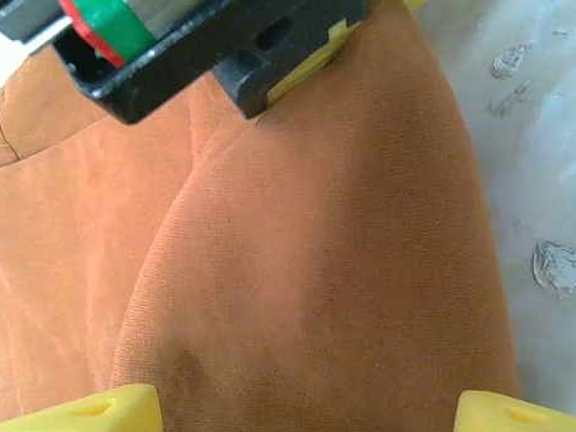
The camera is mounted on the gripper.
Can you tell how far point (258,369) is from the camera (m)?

0.115

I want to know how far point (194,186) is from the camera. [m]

0.123

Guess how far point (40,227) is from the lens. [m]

0.252

